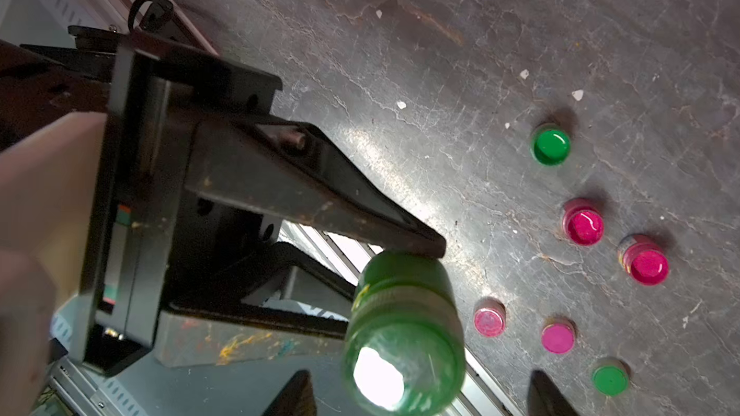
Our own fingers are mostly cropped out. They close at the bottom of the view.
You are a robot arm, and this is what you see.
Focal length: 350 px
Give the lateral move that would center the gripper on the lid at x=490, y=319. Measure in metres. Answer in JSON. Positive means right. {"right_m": 0.067}
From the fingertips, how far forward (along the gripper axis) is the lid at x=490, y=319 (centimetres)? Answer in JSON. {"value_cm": 20.6}
